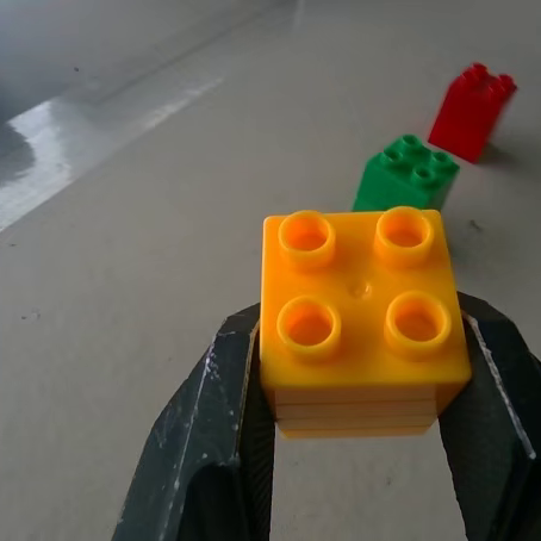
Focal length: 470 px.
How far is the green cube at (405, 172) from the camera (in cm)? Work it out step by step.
True span ≈ 3.8 cm
Edges: (362, 173), (457, 172)
Span in the image = √((457 - 362)² + (173 - 172)²) = 95 px
Depth = focal length × true span / span in the image = 470 × 3.8 / 95 = 18.8 cm
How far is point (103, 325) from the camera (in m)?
0.16
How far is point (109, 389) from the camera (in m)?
0.14
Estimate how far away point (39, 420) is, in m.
0.14
